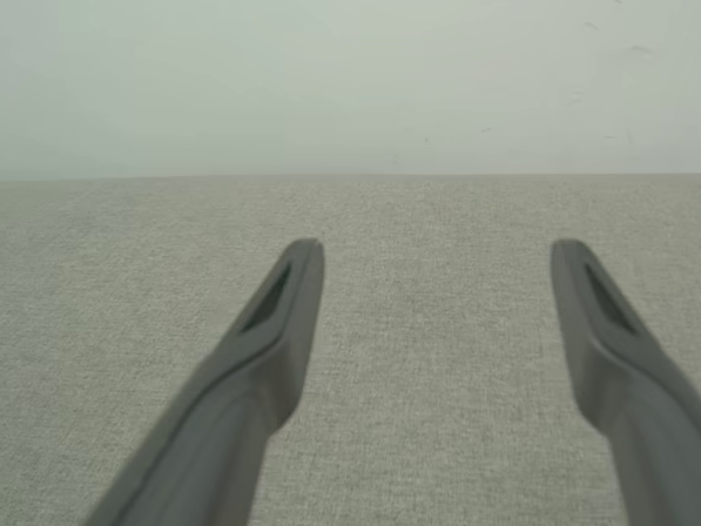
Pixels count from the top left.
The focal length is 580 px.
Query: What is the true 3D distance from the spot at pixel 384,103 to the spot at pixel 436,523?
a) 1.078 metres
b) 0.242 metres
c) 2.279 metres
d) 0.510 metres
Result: d
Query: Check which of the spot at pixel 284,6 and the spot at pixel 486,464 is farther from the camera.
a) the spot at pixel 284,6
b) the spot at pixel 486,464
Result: a
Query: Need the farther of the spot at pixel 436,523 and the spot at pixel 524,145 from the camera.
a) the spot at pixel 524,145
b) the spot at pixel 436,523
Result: a
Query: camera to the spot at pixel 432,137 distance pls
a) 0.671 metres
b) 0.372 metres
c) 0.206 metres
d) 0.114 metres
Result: a
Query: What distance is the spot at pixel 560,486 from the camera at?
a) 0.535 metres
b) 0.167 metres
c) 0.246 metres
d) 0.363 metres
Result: c
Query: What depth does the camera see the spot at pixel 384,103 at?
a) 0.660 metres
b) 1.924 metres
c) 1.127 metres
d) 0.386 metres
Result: a
